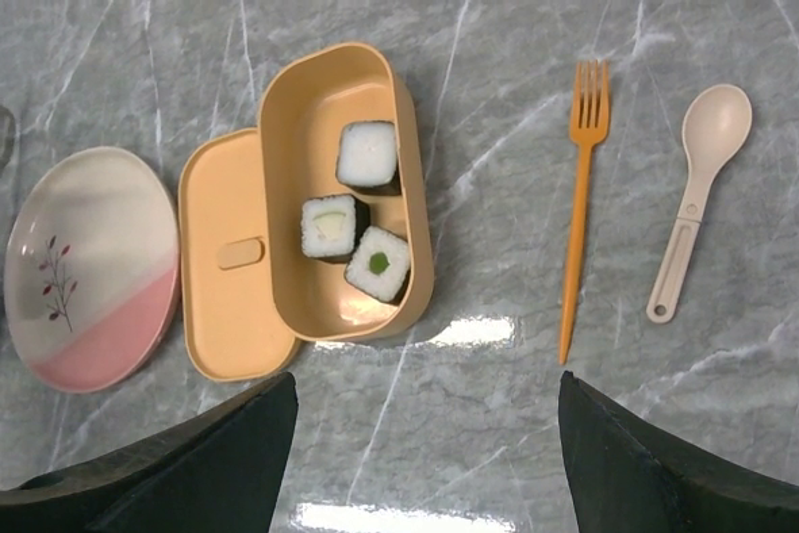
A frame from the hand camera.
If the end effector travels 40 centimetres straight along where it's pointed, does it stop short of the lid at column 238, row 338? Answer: No.
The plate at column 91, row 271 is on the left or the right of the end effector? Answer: left
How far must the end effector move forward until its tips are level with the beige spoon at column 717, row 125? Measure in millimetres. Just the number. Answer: 187
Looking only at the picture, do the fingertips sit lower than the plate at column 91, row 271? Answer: Yes.
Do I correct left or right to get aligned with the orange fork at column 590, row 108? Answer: right
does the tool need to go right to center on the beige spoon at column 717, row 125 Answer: Yes.
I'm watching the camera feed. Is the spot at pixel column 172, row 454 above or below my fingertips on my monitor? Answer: Below.
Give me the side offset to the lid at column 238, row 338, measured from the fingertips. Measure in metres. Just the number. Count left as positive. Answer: 0.146
